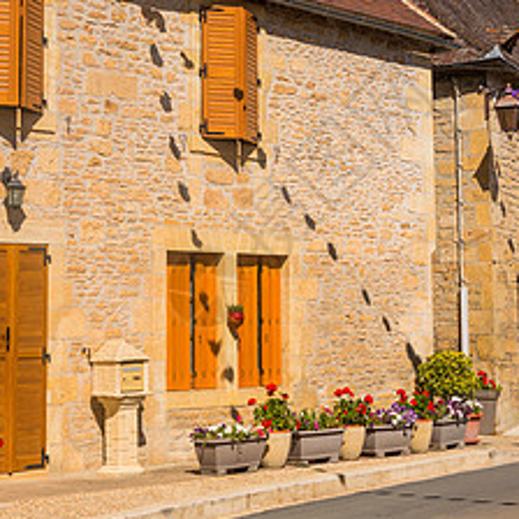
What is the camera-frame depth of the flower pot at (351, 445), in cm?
1285.9
